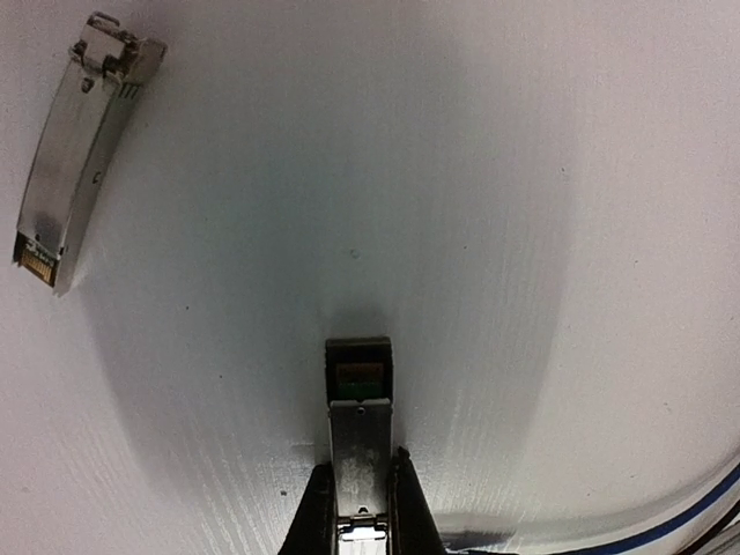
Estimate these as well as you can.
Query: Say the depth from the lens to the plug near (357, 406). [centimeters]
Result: Roughly 7.8 cm.
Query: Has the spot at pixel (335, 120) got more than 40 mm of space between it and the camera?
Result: Yes.
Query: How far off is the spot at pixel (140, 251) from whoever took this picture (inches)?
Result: About 2.8 in.
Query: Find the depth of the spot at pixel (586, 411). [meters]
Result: I'd say 0.094 m.
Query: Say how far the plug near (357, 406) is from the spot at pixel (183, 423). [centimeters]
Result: Somewhere around 4.4 cm.
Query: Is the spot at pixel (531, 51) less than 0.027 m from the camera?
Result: No.
